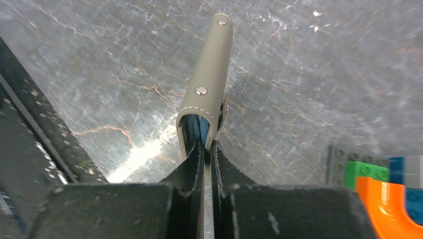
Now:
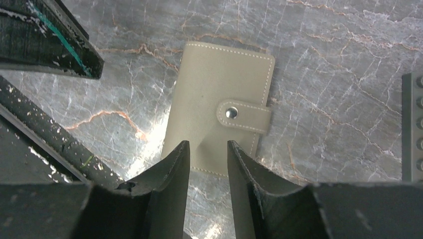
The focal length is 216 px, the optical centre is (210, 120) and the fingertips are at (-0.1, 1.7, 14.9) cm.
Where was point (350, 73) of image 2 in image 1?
[295, 138]
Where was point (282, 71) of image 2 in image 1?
[250, 126]
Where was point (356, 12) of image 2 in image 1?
[304, 98]
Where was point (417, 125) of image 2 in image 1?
[332, 182]
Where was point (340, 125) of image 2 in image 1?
[284, 173]
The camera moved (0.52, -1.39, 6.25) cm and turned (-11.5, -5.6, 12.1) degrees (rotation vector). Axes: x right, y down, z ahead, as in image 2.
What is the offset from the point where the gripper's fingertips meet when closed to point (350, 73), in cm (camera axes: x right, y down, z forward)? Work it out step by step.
Match in image 1: (295, 138)
Lens distortion: small
Corrected for the turn = (295, 138) rotated by (11.5, 5.6, -12.1) degrees = (319, 73)
Disparity in x = 319 − 350 = -31 px
Pixels from centre = 319 − 210 = 109 px
Depth = (focal length × move right − pixels from centre × move ahead) ÷ disparity = (216 × 0.52 − 109 × 6.25) ÷ (-31) = (112.32 − 681.25) ÷ (-31) = -568.93 ÷ (-31) = 18.4 cm
Right of the camera ≈ 12.1 cm
Down from the camera ≈ -4.0 cm
Offset = (right, down, depth) − fingertips = (12.1, -4.0, 18.4) − (-0.1, 1.7, 14.9) = (12.2, -5.7, 3.5) cm
Would closing now pinch that exact spot? no
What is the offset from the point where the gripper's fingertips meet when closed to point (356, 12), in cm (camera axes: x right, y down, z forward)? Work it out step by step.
Match in image 1: (304, 98)
Lens distortion: small
Corrected for the turn = (304, 98) rotated by (11.5, 5.6, -12.1) degrees = (324, 27)
Disparity in x = 324 − 356 = -32 px
Pixels from centre = 324 − 210 = 114 px
Depth = (focal length × move right − pixels from centre × move ahead) ÷ disparity = (216 × 0.52 − 114 × 6.25) ÷ (-32) = (112.32 − 712.5) ÷ (-32) = -600.18 ÷ (-32) = 18.8 cm
Right of the camera ≈ 12.9 cm
Down from the camera ≈ -9.6 cm
Offset = (right, down, depth) − fingertips = (12.9, -9.6, 18.8) − (-0.1, 1.7, 14.9) = (13.0, -11.3, 3.9) cm
Would closing now pinch that exact spot? no
